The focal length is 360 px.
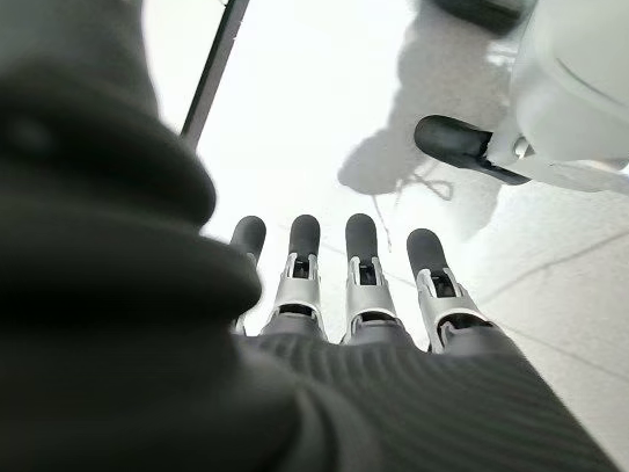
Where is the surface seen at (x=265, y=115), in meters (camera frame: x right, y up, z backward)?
(-0.085, 0.214, -0.620)

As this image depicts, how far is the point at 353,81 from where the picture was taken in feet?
1.97

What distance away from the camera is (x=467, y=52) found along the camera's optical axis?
0.58m

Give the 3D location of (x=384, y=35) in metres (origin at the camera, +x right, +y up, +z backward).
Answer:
(0.118, 0.341, -0.595)

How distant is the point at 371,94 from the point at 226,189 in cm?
29.9

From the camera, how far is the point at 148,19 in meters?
0.42

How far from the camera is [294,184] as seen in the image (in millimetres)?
619

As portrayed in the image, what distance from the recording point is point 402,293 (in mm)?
599

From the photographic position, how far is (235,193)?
63.1cm

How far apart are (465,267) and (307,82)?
0.40 meters

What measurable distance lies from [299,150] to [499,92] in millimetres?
335

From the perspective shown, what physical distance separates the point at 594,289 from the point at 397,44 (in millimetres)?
487

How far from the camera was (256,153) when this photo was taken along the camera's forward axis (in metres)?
0.62

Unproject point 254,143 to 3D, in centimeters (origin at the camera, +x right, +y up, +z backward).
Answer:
(-10.5, 16.5, -62.4)

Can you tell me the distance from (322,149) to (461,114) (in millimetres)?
231

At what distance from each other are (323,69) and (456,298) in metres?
0.59

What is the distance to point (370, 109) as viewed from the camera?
23.58 inches

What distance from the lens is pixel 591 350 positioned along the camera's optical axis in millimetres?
584
